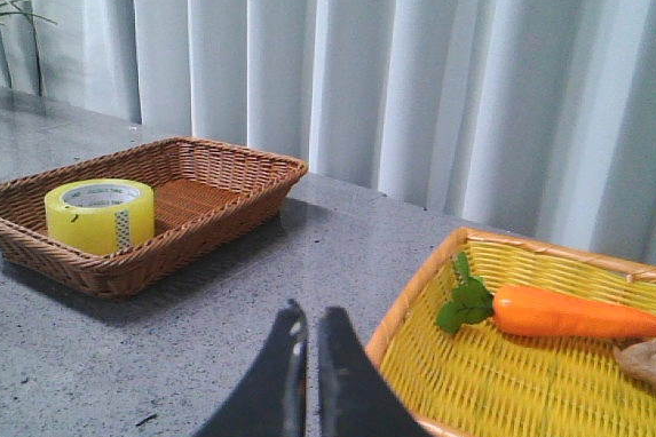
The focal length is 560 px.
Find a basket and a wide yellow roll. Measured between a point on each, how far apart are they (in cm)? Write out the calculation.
Basket: at (218, 189), depth ≈ 78.2 cm
Wide yellow roll: at (99, 215), depth ≈ 56.1 cm
Offset across the image ≈ 8.8 cm
Depth offset = 78.2 - 56.1 = 22.1 cm
Distance = sqrt(offset across the image^2 + depth offset^2) = sqrt(8.8^2 + 22.1^2) = 23.8 cm
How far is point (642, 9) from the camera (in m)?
0.592
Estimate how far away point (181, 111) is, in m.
1.069
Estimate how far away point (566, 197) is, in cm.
72.0
